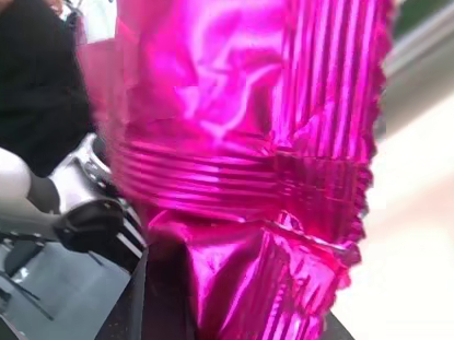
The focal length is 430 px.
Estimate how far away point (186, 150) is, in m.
0.069
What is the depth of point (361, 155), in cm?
6.1
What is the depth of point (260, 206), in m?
0.066
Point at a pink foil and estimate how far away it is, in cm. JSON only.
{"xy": [263, 276], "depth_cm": 6.3}
